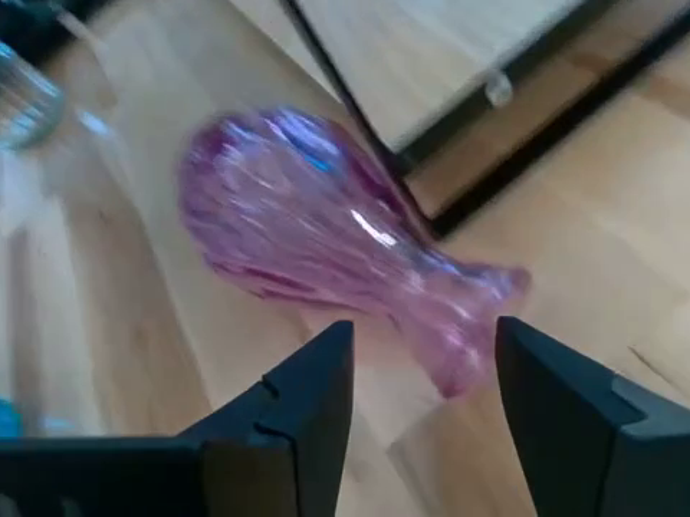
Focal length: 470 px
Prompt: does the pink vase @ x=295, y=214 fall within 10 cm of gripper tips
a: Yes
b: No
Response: a

